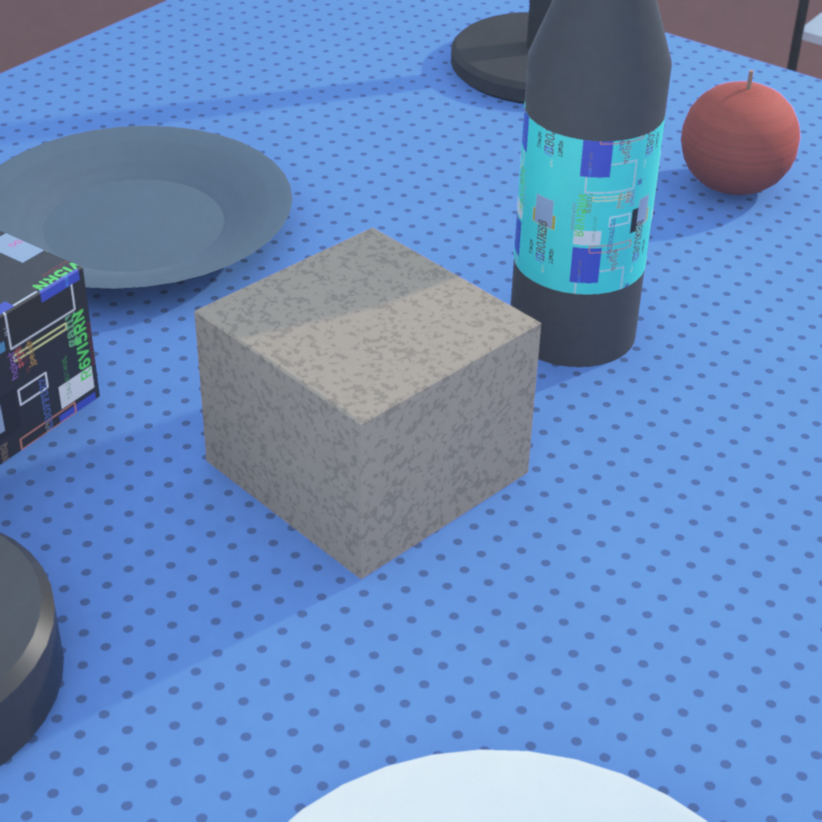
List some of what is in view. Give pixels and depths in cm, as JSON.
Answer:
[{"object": "plate", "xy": [144, 202], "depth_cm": 79.9}]

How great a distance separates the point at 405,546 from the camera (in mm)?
595

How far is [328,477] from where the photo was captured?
0.570 m

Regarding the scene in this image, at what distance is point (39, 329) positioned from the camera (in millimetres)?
622

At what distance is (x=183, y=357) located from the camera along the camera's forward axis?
69.7 centimetres

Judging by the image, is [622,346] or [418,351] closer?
[418,351]

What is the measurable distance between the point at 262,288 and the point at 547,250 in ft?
0.444

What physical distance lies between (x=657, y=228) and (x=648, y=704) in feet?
1.077

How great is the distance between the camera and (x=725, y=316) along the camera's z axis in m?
0.733

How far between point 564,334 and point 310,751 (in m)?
0.249

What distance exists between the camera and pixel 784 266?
0.769 meters

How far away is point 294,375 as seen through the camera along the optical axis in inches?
21.99

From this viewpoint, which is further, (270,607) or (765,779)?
(270,607)

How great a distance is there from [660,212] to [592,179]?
181 millimetres

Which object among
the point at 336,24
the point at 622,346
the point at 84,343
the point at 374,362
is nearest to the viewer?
the point at 374,362

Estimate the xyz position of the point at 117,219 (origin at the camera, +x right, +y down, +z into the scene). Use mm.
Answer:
(-151, -98, 784)

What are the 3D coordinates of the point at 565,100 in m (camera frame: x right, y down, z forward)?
(0.063, -0.126, 0.621)

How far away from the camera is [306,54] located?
0.955 m
